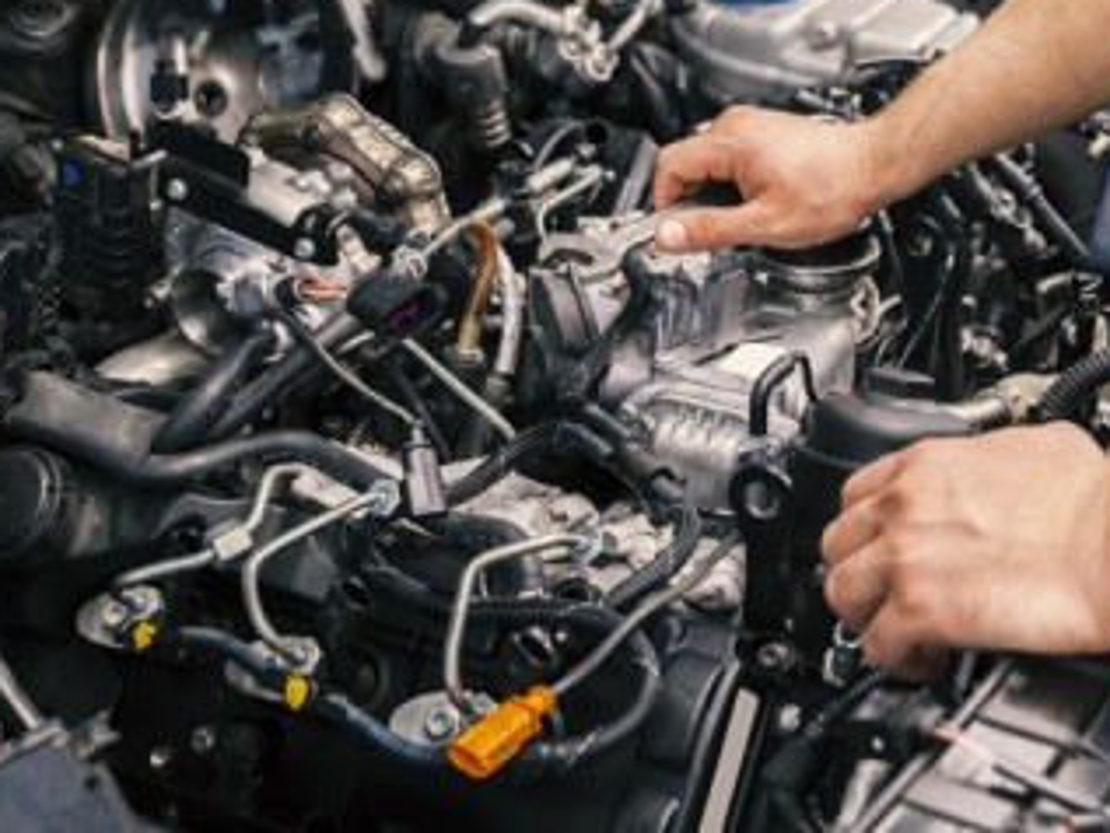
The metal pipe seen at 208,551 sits 1.30 metres from the camera.
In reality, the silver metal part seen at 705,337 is 0.14 metres wide.
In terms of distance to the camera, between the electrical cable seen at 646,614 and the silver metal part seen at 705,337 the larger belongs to the silver metal part.
